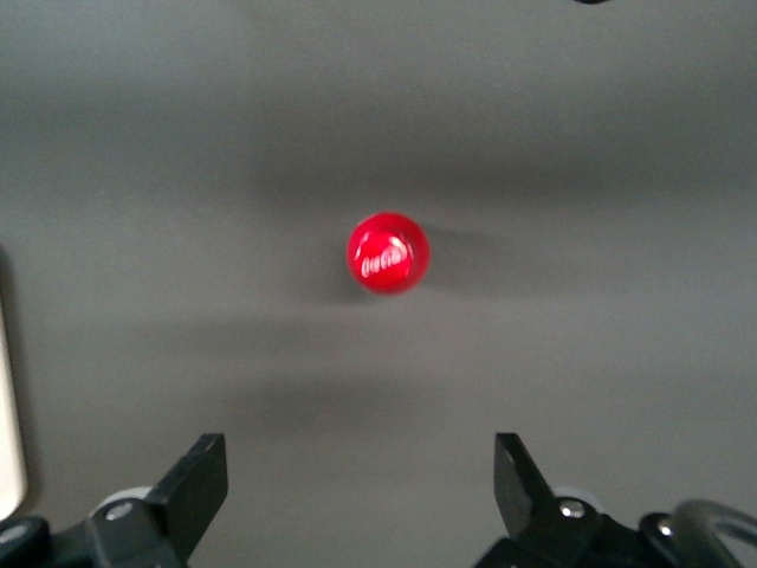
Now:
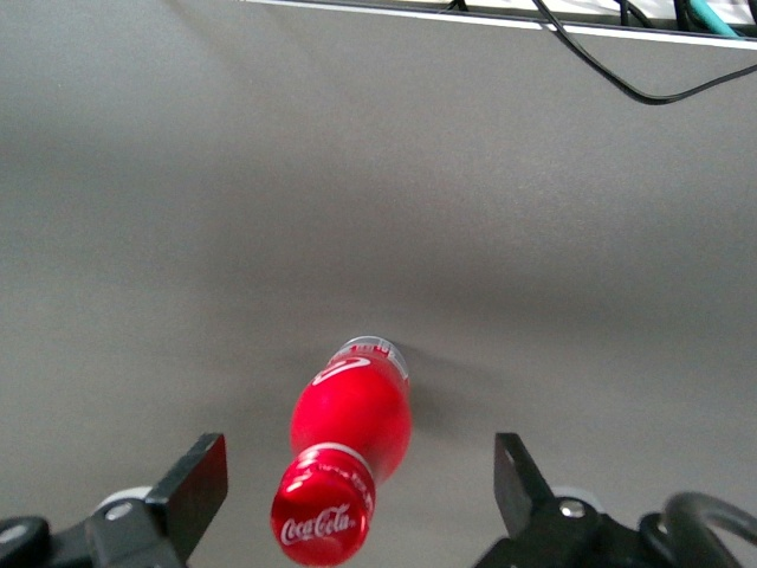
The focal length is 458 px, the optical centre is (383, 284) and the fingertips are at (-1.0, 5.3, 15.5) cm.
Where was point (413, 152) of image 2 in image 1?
[405, 68]
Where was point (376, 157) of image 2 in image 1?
[377, 76]
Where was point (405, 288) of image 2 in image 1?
[414, 178]
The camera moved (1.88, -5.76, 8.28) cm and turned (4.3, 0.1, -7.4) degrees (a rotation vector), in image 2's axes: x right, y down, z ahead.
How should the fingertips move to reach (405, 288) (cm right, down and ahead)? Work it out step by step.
Match in image 1: (414, 178)
Lens distortion: small
Corrected for the turn = (414, 178) rotated by (-4.3, -0.1, 7.4) degrees = (424, 218)
Disparity in y = 218 - 288 = -70 px
Pixels from centre = 218 - 284 = -66 px
Depth = (focal length * move down - pixels from centre * move ahead) / disparity = (458 * (-5.76) - (-66) * 8.28) / (-70) = (-2638.08 - (-546.48)) / (-70) = -2091.6 / (-70) = 29.9 cm
Right of the camera = (x - centre x) * depth / focal length = (405 - 383) * 29.9 / 458 = 1.4 cm
Down from the camera = (y - centre y) * depth / focal length = (288 - 284) * 29.9 / 458 = 0.3 cm
Offset = (right, down, depth) - fingertips = (1.4, 0.3, 29.9) - (-1.0, 5.3, 15.5) = (2.4, -5.0, 14.4) cm
If I closed now, would that point be between the fingertips? no
